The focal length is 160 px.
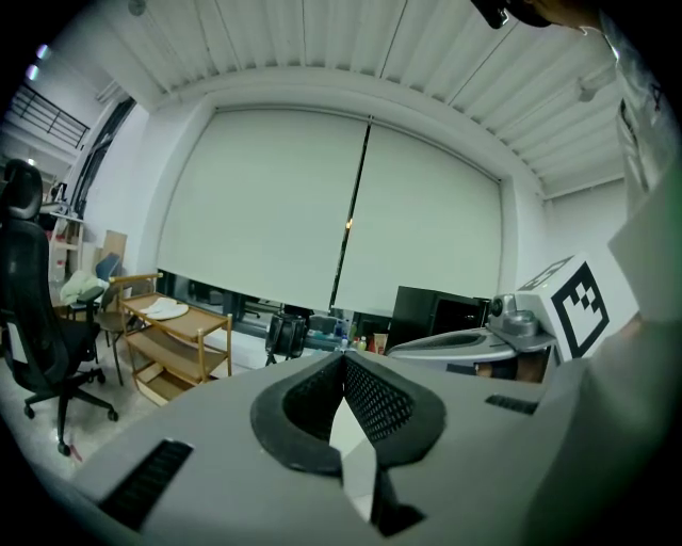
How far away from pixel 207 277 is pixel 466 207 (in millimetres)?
2376

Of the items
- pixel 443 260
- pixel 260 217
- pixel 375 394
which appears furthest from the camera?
pixel 443 260

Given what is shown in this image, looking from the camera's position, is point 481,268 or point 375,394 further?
point 481,268

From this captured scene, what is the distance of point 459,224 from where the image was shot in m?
1.27

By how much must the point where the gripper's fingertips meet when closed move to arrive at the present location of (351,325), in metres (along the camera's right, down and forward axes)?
(0.060, 0.393, 1.167)

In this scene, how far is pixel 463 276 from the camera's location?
1275 mm

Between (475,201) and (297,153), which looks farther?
(475,201)

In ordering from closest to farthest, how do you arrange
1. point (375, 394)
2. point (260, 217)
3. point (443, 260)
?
point (375, 394), point (260, 217), point (443, 260)

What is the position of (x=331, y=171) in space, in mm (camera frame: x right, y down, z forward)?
(-86, -792, 1150)

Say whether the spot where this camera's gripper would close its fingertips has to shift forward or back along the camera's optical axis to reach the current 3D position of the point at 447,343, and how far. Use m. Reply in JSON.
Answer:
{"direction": "forward", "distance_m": 0.026}

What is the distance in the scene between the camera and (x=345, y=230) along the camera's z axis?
1.17m

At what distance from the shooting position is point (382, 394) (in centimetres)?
6.6

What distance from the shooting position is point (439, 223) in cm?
124.8

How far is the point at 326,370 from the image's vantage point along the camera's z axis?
84 mm

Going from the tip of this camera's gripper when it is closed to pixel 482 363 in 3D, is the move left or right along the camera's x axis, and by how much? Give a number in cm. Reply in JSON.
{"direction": "right", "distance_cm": 9.3}

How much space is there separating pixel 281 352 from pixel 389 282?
926mm

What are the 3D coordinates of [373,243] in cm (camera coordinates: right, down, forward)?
(23.0, -20.8, 118.5)

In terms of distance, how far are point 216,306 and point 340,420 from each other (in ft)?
5.21

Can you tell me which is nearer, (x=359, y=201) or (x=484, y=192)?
(x=359, y=201)

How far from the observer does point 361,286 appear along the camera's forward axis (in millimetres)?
1175

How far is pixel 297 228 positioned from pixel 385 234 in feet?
2.15

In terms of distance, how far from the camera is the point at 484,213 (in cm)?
131.5

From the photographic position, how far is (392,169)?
3.955ft

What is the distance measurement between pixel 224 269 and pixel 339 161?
123.9cm

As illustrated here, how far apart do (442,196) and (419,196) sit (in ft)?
0.86

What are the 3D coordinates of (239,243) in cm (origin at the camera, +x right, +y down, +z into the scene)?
(-77.5, -20.7, 107.6)

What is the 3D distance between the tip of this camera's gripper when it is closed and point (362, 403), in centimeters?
4.0
